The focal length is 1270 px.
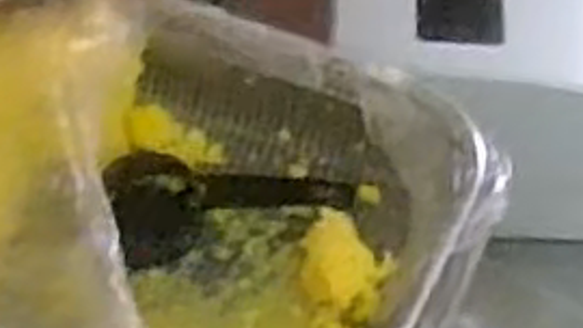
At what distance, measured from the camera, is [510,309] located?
773 millimetres

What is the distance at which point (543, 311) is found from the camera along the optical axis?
77.6 cm

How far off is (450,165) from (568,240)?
0.624ft

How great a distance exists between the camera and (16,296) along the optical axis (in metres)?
0.638

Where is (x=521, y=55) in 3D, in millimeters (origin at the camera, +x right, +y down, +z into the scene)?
(128, -61, 707)

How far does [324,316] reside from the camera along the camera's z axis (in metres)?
0.607

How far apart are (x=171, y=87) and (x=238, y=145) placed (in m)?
0.047

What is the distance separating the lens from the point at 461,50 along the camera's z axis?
0.703m

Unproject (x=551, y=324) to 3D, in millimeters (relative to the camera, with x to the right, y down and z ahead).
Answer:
(159, 98, 772)

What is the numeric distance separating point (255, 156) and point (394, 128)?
0.085 m

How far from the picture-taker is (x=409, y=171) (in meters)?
0.616

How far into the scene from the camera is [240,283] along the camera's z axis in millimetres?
644

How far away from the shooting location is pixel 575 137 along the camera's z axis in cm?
73.5

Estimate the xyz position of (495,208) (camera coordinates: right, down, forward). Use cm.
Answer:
(9.7, 2.1, 60.1)

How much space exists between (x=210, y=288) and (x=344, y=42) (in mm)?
163

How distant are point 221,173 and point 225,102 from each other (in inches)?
1.48

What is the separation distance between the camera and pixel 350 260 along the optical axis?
24.43 inches

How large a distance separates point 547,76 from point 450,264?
0.174m
